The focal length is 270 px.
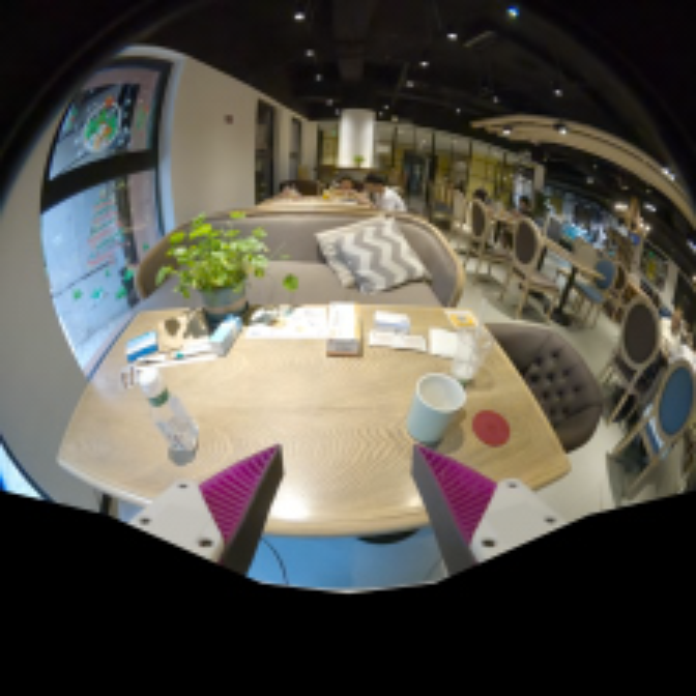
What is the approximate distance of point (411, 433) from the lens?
18.01 inches

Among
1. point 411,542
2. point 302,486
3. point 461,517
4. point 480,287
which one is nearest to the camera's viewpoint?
point 461,517

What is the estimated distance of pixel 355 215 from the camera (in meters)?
1.516

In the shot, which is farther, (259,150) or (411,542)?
(259,150)

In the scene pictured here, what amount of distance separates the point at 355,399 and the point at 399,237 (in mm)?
1156

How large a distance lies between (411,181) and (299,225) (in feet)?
16.698

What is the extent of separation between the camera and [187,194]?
5.177ft

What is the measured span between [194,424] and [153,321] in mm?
494

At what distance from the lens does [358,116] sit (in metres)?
3.621

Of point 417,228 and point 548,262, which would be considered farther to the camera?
point 548,262

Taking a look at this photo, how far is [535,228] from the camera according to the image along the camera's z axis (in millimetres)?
1753

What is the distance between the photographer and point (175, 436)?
0.362 metres

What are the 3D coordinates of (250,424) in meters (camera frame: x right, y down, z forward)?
(-0.179, 0.140, 0.459)

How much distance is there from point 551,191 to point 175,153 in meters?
7.444

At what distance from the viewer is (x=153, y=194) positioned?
1281 mm

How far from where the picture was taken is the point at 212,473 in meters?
0.369

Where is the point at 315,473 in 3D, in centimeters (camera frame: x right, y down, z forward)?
(-5.2, 20.0, 39.4)

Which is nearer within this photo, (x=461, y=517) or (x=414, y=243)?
(x=461, y=517)

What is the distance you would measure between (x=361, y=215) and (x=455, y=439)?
144.4 cm

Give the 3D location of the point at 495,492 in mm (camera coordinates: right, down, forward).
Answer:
(63, 62, 91)

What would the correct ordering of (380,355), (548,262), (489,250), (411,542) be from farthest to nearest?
1. (548,262)
2. (489,250)
3. (411,542)
4. (380,355)

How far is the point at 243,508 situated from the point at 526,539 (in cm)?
10.5

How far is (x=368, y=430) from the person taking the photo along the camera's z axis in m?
0.468
